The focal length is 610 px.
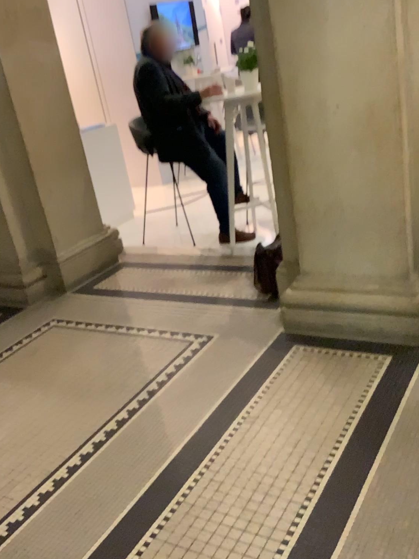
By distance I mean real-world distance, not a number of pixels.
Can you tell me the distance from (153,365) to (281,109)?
1394 mm

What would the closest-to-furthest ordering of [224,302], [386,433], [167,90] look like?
1. [386,433]
2. [224,302]
3. [167,90]

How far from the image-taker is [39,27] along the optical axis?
402 centimetres

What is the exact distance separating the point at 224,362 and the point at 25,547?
50.5 inches

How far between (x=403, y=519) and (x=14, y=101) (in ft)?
11.2

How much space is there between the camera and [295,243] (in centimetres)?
308

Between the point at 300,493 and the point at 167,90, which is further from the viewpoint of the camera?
the point at 167,90

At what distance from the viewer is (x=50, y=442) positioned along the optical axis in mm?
2600

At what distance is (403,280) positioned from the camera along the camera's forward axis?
288cm

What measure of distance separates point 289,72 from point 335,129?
1.07 feet

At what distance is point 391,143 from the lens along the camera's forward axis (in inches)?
104

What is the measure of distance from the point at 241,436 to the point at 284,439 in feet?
0.57

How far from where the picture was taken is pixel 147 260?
4.62 m

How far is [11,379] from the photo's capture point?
10.6 ft

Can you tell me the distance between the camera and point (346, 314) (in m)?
2.99

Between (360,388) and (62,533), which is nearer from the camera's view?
(62,533)

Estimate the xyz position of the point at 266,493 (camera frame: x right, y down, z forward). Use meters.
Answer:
(0.20, 0.74, 2.10)

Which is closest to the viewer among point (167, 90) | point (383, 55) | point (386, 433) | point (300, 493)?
point (300, 493)

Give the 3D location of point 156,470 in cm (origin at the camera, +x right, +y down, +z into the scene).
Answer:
(-20, 73, 231)

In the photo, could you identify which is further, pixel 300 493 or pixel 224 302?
pixel 224 302

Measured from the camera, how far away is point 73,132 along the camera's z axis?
14.3 ft

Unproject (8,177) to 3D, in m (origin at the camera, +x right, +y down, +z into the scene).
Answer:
(-1.36, -0.69, 4.10)

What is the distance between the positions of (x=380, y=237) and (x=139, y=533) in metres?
1.69
